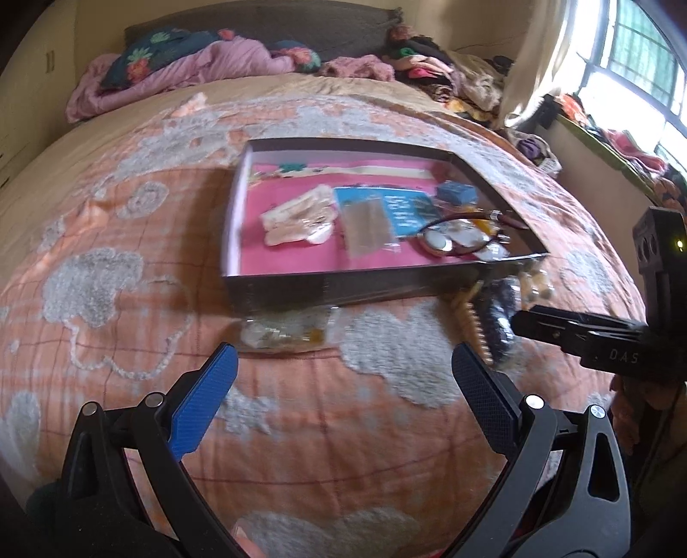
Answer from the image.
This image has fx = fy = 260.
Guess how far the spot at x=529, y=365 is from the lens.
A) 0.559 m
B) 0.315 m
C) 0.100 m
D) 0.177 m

D

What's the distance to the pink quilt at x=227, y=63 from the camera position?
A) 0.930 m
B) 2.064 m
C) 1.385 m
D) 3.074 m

A

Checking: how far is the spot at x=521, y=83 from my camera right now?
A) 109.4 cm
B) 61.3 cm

A

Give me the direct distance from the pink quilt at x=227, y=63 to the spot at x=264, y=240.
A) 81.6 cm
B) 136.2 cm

B

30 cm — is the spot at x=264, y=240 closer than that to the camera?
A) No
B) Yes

B

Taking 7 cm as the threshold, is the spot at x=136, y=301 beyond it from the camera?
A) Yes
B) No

A

